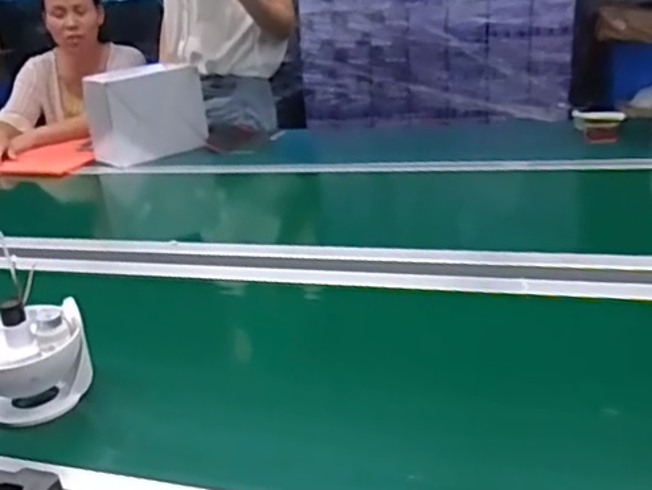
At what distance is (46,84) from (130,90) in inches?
23.24

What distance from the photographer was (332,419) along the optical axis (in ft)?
3.667

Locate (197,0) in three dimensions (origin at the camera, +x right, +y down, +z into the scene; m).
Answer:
(-0.317, -0.602, 1.837)

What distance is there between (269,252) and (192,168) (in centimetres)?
71.8

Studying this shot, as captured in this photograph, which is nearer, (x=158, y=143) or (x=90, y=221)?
(x=158, y=143)

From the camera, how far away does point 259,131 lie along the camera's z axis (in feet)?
6.384

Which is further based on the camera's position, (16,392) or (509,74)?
(509,74)

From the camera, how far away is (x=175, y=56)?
6.380 feet

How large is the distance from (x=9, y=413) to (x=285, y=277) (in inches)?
16.40

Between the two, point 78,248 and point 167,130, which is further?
point 167,130

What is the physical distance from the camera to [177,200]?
74.26 inches

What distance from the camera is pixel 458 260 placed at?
3.323ft

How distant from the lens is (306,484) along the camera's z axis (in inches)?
43.83

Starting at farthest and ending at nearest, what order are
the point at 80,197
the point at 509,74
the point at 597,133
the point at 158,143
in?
the point at 509,74
the point at 80,197
the point at 158,143
the point at 597,133

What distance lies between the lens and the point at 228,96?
190.3 centimetres

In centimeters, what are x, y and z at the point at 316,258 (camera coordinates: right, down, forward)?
(-1.3, 1.9, 104.5)

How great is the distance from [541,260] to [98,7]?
5.132 feet

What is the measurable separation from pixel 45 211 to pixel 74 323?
61.19 inches

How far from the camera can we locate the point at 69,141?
1884mm

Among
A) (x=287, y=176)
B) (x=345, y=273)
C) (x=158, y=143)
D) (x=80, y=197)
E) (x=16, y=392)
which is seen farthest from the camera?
(x=80, y=197)

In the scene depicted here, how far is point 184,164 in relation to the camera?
1706 millimetres

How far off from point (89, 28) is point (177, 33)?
310mm

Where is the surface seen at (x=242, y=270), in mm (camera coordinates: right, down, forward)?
(-118, 36, 1055)
